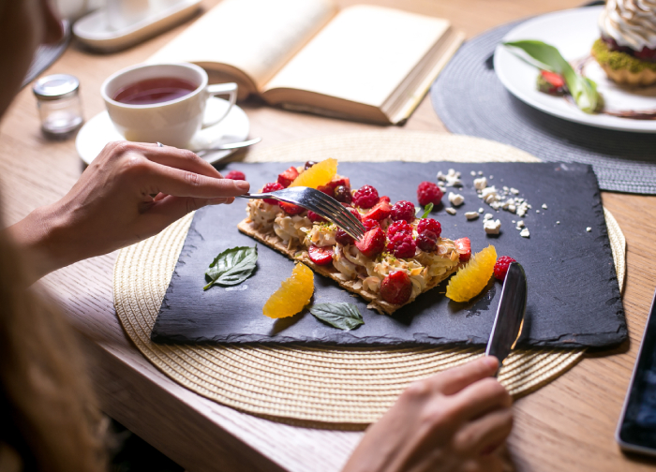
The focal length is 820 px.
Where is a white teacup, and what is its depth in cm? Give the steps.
Location: (164, 112)
Opposite edges: (107, 107), (236, 98)
Span in pixels = sqrt((236 - 107)^2 + (107 - 98)^2) = 129 px
Physical span ≈ 11.1 cm
Depth = focal length * physical span / span in pixels = 820 * 11.1 / 129 = 70.6 cm
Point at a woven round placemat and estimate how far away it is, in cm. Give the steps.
Location: (316, 368)
Opposite edges: (140, 349), (623, 259)
Span in pixels = sqrt((623 - 140)^2 + (349 - 259)^2) = 491 px
Physical span ≈ 33.0 cm
Depth = focal length * physical span / span in pixels = 820 * 33.0 / 491 = 55.1 cm
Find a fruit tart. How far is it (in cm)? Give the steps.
Location: (367, 258)
Opposite edges: (249, 200), (454, 272)
Span in pixels = sqrt((454 - 249)^2 + (272 - 200)^2) = 217 px
Physical span ≈ 15.9 cm
Depth = focal length * physical span / span in pixels = 820 * 15.9 / 217 = 60.1 cm
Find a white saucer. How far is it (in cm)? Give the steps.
Location: (201, 140)
Opposite edges: (75, 140), (249, 126)
Span in pixels = sqrt((249 - 75)^2 + (140 - 126)^2) = 175 px
Physical span ≈ 16.2 cm
Depth = focal length * physical span / span in pixels = 820 * 16.2 / 175 = 75.9 cm
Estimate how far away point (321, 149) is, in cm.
74.9
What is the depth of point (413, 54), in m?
0.860
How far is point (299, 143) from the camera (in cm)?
76.0
